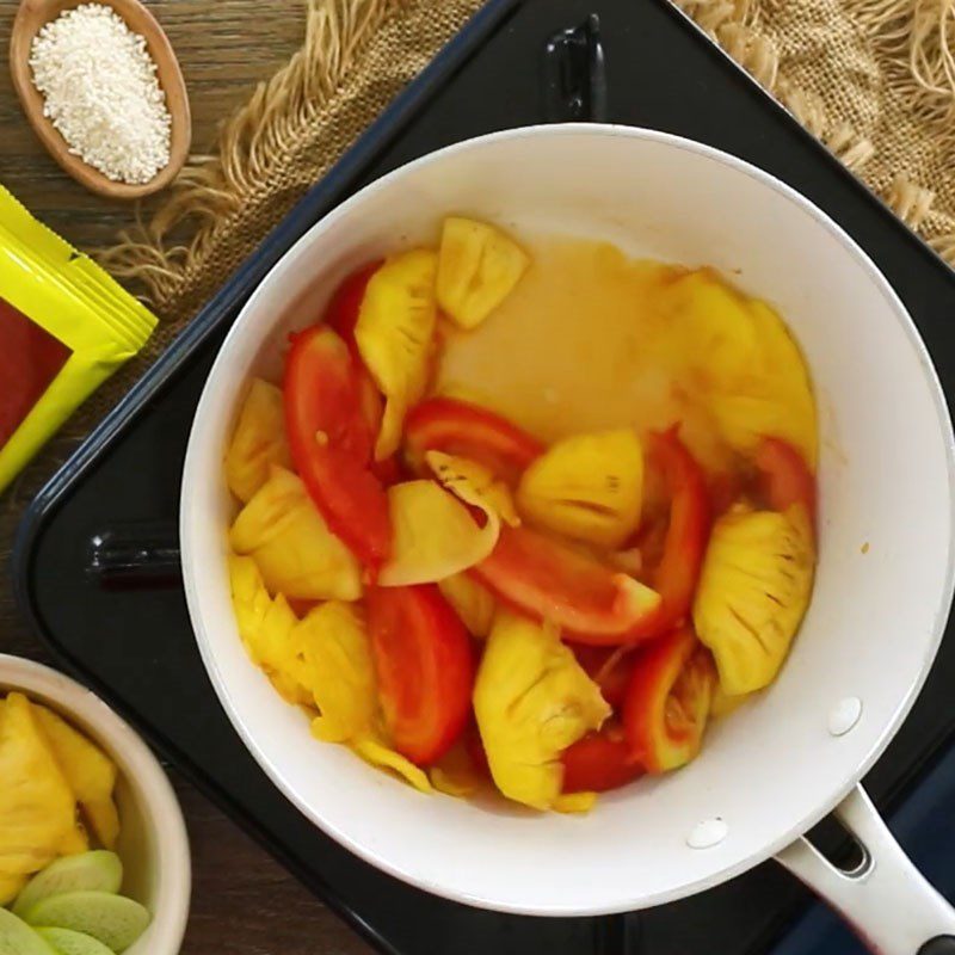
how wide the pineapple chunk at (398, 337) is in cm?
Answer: 1.9 cm.
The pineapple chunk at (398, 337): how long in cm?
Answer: 5.0 cm.
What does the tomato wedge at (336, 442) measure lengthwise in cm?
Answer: 6.0 cm.
